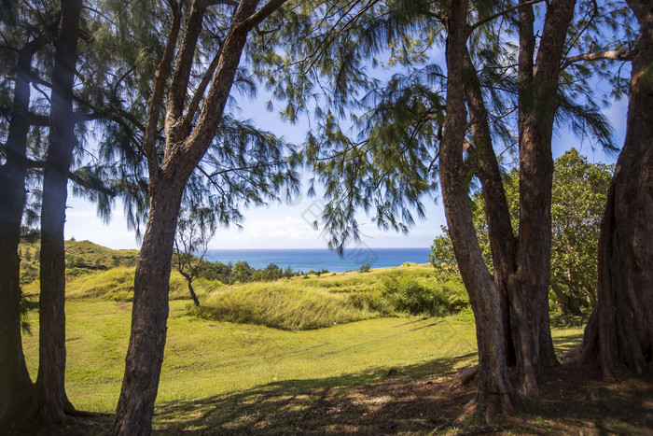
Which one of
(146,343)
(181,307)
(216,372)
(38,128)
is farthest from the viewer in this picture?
(181,307)

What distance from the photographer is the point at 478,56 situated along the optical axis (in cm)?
389

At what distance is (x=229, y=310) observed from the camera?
8641mm

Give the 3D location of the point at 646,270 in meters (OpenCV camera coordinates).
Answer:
(2.27, 0.37, 2.39)

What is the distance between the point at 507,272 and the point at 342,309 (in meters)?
6.87

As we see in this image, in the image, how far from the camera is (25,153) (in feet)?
10.9

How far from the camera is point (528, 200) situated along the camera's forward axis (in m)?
2.90

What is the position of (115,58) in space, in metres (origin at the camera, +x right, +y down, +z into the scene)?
(-2.55, -1.92, 4.07)

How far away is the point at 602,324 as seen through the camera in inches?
104

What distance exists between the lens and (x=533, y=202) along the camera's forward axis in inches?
113

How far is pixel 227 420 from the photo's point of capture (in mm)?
2855

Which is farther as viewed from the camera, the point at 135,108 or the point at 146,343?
the point at 135,108

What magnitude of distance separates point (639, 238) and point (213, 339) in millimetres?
6821

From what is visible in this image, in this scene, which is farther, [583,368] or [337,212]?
[337,212]

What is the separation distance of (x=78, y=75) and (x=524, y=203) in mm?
4862

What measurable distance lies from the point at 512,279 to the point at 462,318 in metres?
5.89

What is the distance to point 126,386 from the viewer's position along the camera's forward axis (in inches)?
81.6

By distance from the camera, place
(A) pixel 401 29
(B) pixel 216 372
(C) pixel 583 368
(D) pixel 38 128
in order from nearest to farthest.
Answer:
(C) pixel 583 368 < (A) pixel 401 29 < (D) pixel 38 128 < (B) pixel 216 372

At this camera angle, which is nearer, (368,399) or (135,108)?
(368,399)

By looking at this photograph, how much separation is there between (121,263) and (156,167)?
16130 millimetres

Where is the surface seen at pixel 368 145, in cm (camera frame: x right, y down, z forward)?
(56, -95, 443)

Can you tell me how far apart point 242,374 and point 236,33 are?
458cm

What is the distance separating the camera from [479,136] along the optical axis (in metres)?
3.27
